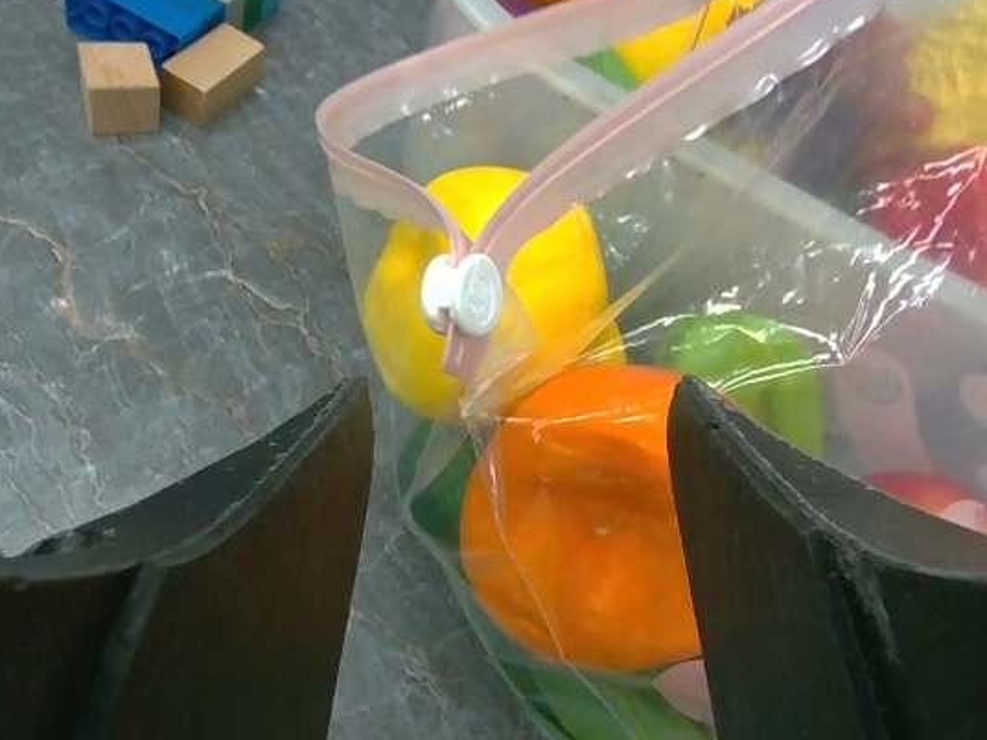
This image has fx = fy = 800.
Tell me how much farther the gripper must advance to line up with the yellow lemon near <557, 280>. Report lengths in meters. 0.050
What side-to-side motion aligns the claw with the yellow lemon near <557, 280>? Report lengths in meters. Positive means right. 0.009
